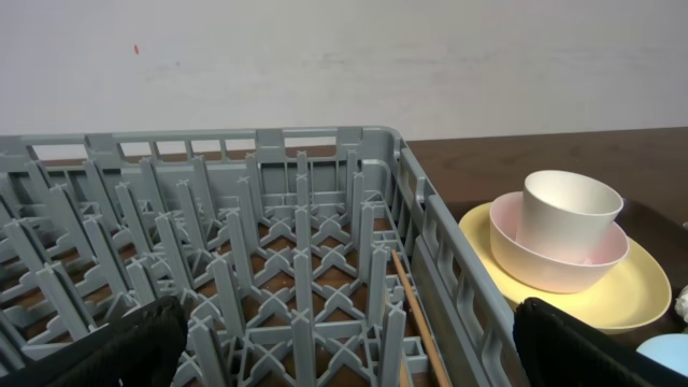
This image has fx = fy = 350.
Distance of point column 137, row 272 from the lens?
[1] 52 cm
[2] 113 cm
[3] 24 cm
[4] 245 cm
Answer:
[3] 24 cm
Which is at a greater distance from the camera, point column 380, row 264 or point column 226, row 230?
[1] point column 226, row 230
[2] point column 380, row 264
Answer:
[1] point column 226, row 230
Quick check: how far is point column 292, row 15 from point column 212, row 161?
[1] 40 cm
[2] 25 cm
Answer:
[2] 25 cm
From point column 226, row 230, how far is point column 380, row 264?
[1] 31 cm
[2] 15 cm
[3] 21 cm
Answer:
[3] 21 cm
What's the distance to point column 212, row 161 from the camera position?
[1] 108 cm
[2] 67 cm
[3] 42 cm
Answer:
[3] 42 cm
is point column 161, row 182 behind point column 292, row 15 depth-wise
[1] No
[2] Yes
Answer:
[1] No
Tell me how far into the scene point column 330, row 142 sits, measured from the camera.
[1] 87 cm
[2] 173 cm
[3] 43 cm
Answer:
[3] 43 cm
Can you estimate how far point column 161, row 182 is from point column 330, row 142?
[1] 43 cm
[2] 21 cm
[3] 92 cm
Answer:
[2] 21 cm
